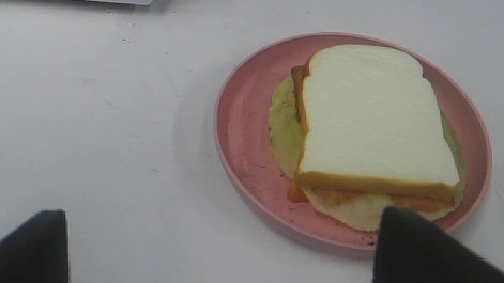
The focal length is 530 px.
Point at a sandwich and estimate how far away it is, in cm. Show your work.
Pixel: (364, 142)
Endpoints: (282, 168), (441, 112)
Apparent span = √((441 − 282)² + (168 − 112)²) = 169 px
True span ≈ 12.3 cm
Depth = focal length × true span ÷ apparent span = 530 × 12.3 ÷ 169 = 38.6 cm
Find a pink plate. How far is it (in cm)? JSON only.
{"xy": [242, 142], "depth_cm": 43.1}
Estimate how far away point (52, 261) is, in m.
0.107
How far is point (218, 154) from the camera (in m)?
0.391
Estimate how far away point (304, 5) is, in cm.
55.6
